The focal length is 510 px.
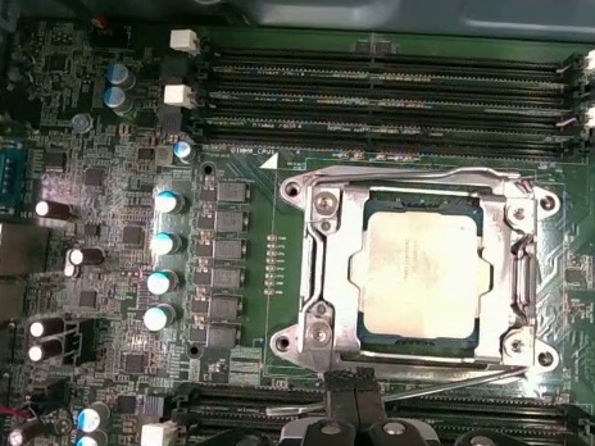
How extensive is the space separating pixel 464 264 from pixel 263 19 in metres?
0.118

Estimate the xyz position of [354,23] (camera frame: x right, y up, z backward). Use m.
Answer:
(0.022, 0.076, -0.189)

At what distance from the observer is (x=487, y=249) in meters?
0.176

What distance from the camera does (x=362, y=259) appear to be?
7.08 inches

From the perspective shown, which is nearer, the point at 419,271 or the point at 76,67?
the point at 419,271

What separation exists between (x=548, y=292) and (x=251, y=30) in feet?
0.484

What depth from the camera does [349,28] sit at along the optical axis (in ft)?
0.632

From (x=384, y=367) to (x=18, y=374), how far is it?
132mm

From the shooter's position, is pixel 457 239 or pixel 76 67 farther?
pixel 76 67

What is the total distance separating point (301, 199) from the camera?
187 millimetres

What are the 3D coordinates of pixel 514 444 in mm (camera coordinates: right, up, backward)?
(46, -46, -106)

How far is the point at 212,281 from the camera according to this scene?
0.182 metres

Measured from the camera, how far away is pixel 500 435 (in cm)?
10.9

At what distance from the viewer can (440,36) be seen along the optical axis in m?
0.188

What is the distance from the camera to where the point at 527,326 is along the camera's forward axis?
0.176 metres

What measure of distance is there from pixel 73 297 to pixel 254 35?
0.119m

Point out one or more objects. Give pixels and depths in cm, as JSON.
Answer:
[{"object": "cpu", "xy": [417, 271], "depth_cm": 17.7}]
